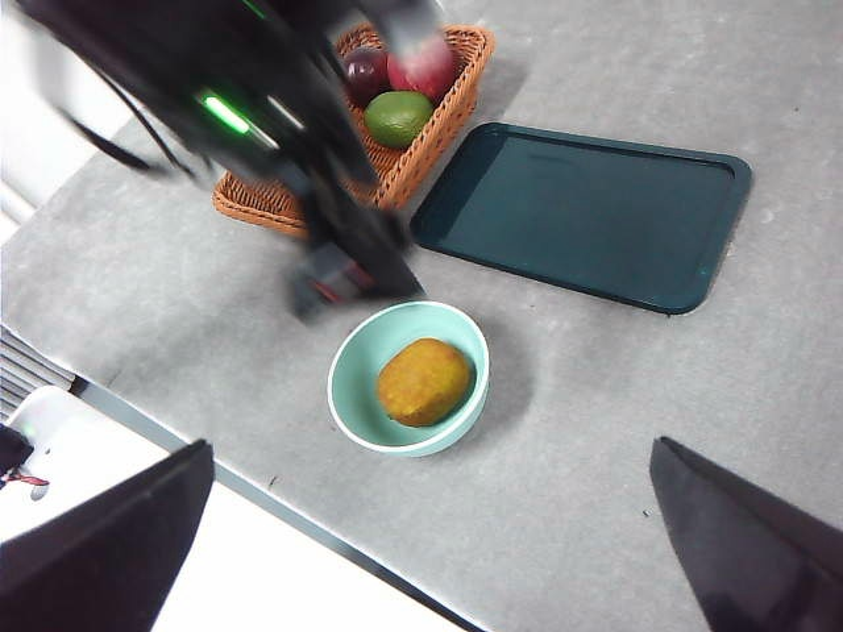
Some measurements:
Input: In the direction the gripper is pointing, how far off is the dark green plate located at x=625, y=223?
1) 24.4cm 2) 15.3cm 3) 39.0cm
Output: 3) 39.0cm
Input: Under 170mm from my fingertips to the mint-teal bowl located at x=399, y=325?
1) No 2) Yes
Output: 1) No
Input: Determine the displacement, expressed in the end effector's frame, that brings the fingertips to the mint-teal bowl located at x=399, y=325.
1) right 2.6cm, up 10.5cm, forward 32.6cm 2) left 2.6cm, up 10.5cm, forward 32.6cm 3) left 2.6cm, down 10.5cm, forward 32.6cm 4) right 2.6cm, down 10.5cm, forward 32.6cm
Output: 3) left 2.6cm, down 10.5cm, forward 32.6cm
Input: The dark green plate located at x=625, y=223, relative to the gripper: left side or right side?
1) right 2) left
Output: 1) right
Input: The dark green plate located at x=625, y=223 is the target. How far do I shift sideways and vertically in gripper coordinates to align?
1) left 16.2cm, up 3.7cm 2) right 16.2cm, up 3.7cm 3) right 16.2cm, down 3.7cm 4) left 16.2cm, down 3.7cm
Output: 3) right 16.2cm, down 3.7cm
